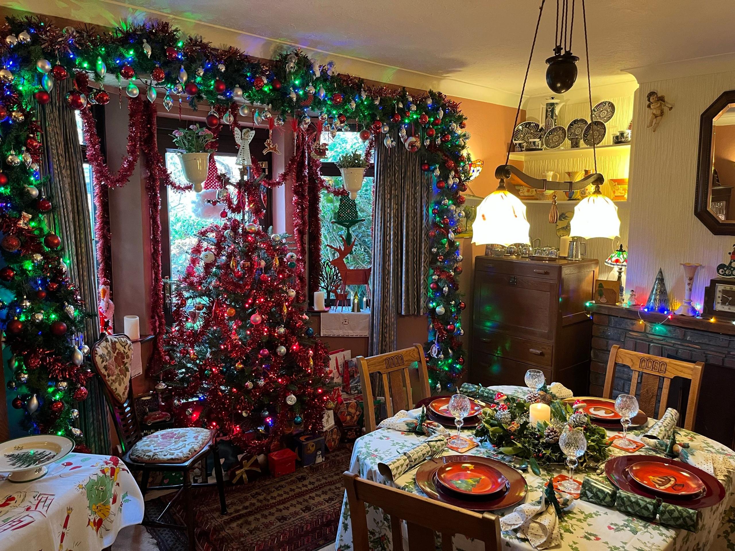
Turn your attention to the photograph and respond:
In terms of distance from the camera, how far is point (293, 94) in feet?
11.1

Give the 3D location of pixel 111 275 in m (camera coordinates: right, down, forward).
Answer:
(-1.65, 0.00, 3.45)

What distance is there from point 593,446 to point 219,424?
7.22ft

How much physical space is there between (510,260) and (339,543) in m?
2.90

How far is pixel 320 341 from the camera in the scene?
12.4 feet

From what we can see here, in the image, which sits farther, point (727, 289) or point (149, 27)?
point (727, 289)

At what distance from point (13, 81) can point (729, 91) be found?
13.6 feet

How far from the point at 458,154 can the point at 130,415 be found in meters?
2.99

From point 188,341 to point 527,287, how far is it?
8.43 feet

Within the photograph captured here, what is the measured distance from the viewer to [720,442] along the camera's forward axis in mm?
3561

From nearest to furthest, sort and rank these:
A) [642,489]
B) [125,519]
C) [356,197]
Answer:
[642,489], [125,519], [356,197]

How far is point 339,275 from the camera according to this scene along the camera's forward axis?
170 inches

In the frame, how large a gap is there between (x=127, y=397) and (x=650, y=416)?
2.74m

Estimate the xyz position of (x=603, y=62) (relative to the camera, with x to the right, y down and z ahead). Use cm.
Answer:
(164, -148, 371)

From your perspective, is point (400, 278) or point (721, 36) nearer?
point (721, 36)

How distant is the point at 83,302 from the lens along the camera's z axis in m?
2.76

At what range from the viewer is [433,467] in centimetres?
194

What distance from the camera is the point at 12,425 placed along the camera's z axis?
8.66 feet

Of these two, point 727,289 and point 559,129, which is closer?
point 727,289

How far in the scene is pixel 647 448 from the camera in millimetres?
2141

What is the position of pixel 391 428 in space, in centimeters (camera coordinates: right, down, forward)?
(10, 65, 229)

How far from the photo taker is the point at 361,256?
14.7 feet

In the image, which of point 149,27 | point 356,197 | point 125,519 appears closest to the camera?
point 125,519
